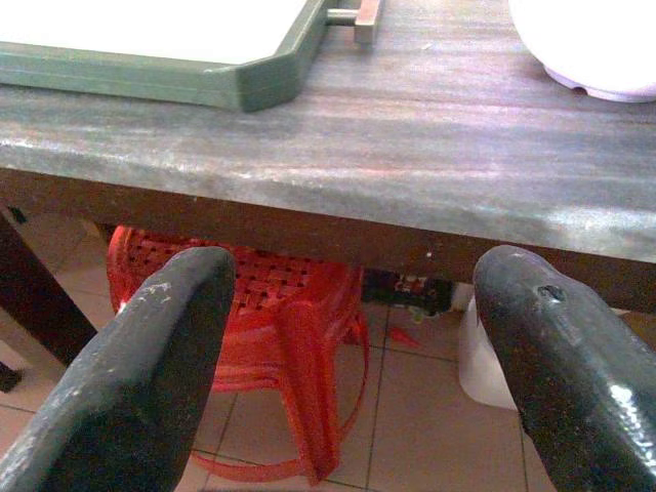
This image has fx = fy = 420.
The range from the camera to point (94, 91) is 201 mm.
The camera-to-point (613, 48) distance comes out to 179 mm.
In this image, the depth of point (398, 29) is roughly 263 mm.
